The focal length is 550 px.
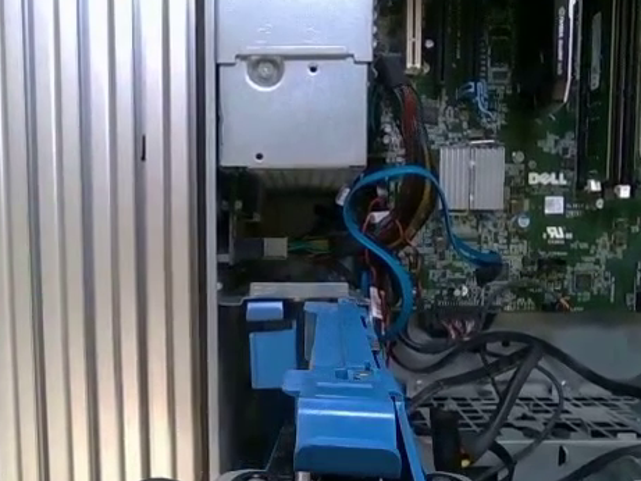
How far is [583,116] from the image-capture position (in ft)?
1.260

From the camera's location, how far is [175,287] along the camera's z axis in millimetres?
391

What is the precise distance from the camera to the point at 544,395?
399mm

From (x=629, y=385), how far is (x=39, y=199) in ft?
1.369

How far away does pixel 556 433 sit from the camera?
32.1cm

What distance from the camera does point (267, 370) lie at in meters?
0.243

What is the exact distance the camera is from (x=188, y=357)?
391mm

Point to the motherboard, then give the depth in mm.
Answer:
(544, 216), 388 mm

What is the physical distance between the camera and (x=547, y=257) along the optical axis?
0.388 meters

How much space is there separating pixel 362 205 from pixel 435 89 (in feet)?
0.338

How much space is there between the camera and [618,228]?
39.1 centimetres

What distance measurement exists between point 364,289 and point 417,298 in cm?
6.4

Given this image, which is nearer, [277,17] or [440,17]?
[277,17]

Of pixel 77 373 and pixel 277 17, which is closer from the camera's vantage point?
pixel 277 17

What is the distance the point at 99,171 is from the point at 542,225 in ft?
1.026

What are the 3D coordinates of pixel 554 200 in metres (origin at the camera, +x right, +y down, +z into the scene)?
(0.159, -0.027, 0.386)

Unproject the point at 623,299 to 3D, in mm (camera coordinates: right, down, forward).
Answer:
(213, 42, 394)

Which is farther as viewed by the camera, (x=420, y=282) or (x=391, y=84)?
(x=420, y=282)
